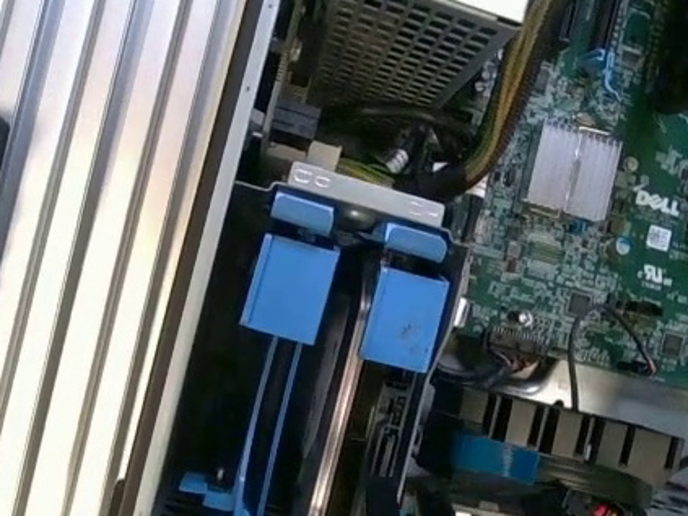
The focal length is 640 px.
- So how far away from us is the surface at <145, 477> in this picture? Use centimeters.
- ~15.4 centimeters.
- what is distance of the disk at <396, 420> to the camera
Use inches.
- ~7.2 inches.
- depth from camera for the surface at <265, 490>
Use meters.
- ~0.211 meters.
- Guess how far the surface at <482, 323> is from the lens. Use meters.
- ~0.325 meters.
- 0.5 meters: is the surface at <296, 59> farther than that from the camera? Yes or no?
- No.
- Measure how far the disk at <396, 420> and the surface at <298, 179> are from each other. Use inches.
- ~2.9 inches.
